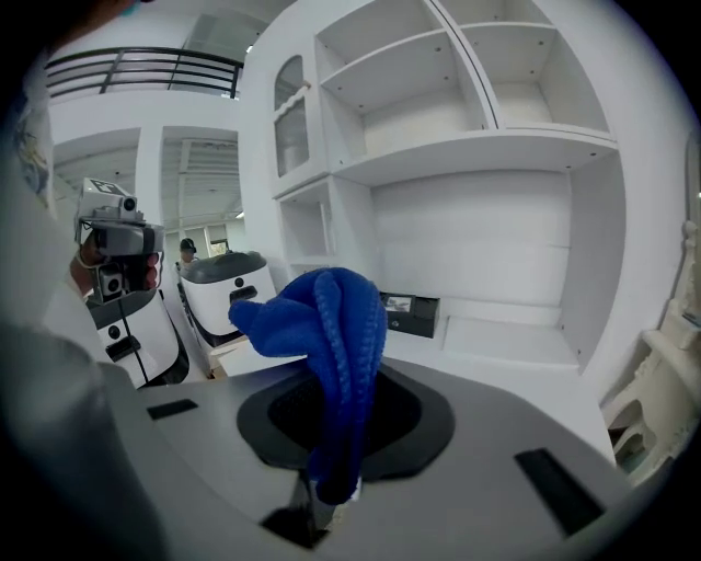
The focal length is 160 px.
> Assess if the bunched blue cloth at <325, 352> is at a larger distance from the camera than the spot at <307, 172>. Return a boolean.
False
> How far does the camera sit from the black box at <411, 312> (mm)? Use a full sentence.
The distance between the lens and the black box at <411, 312> is 491 millimetres.
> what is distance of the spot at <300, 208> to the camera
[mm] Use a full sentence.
The spot at <300, 208> has a depth from the camera of 650 millimetres.
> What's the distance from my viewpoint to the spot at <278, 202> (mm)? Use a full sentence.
The camera sees the spot at <278, 202> at a depth of 567 millimetres.
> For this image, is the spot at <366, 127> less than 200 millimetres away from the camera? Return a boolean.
False
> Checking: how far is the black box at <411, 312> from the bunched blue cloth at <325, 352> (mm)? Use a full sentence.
The black box at <411, 312> and the bunched blue cloth at <325, 352> sit about 465 millimetres from each other.
